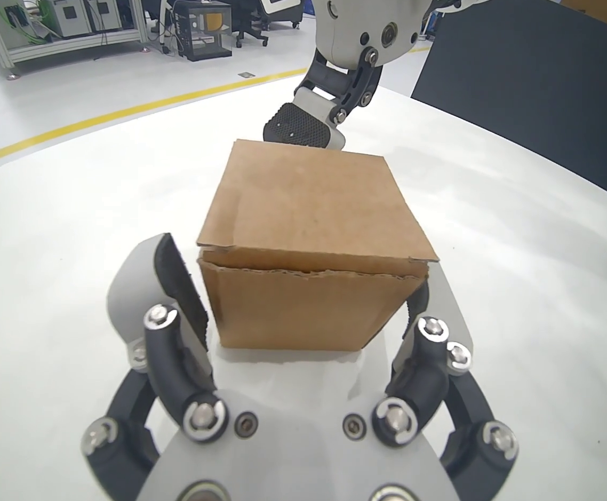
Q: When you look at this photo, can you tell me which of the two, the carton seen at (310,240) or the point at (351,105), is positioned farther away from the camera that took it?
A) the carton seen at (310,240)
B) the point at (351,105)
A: B
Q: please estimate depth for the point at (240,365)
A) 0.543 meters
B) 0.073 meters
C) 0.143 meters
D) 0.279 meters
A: C
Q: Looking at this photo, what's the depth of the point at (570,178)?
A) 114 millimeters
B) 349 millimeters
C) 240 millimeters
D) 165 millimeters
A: B
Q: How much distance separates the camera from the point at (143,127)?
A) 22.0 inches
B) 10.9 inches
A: B
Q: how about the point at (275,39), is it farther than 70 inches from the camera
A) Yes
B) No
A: A
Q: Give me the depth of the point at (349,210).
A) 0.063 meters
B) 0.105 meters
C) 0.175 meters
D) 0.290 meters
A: B
